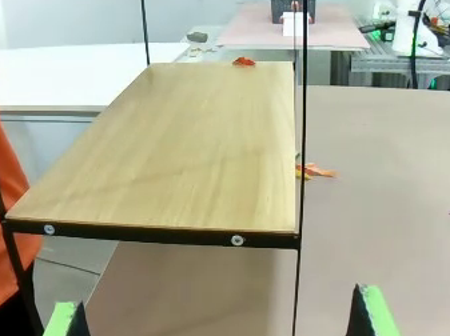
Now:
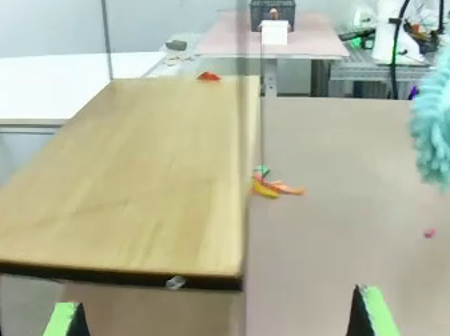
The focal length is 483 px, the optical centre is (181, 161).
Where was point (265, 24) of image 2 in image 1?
[286, 16]
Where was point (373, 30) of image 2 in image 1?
[392, 22]
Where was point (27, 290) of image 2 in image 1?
[53, 276]
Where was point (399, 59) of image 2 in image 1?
[419, 51]
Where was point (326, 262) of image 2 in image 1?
[358, 238]
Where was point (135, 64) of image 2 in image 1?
[161, 54]
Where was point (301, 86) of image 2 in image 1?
[320, 77]
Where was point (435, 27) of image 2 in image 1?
out of view
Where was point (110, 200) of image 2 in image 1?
[166, 170]
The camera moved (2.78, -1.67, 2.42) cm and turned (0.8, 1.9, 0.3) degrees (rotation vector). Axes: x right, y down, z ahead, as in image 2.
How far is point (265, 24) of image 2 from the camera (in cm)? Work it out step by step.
Match in image 1: (286, 16)
Lens distortion: too large to triangulate
Depth ≈ 198.6 cm
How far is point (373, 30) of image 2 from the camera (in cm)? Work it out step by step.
Match in image 1: (392, 22)
Lens distortion: too large to triangulate
Depth ≈ 212.5 cm
